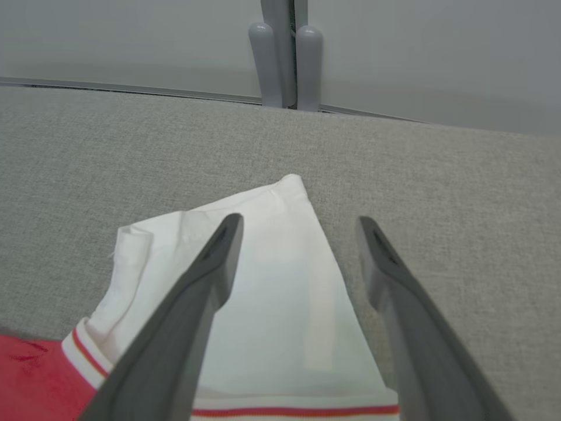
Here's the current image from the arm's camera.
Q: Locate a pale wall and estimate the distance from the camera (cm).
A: 455,58, 37.9cm
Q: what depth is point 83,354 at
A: Approximately 13.5cm.
